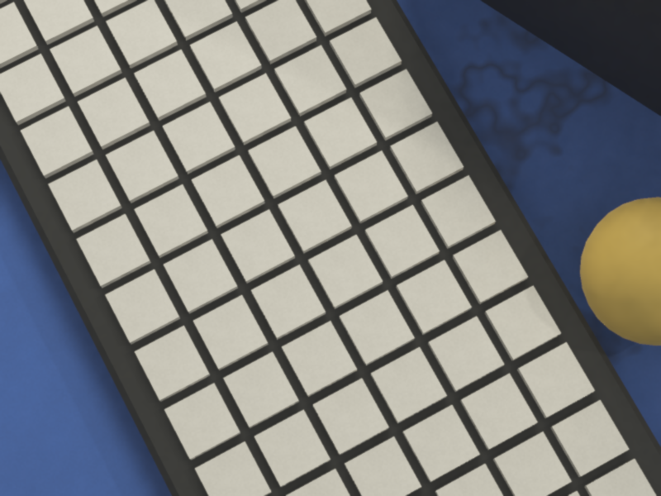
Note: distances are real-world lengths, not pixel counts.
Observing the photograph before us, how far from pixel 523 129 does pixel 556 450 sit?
10.2 centimetres

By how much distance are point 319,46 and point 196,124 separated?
4.4 cm

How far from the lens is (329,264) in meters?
0.420

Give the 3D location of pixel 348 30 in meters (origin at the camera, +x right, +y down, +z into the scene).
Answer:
(0.005, -0.067, 0.440)

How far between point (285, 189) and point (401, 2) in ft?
0.255

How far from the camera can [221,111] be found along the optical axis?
1.423 feet

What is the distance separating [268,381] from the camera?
41.2cm

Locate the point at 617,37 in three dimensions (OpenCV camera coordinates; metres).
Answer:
(0.084, -0.062, 0.420)

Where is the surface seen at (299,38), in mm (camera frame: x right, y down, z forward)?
(-9, -64, 436)

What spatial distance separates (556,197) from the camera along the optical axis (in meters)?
0.442

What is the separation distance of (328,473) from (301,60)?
124mm

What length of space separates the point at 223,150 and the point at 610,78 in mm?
123

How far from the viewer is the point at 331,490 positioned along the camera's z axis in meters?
0.405

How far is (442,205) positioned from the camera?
0.424m

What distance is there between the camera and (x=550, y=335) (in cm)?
41.5

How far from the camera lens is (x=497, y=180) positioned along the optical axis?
0.429m

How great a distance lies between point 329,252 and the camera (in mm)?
421

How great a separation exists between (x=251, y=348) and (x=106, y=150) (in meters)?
0.075
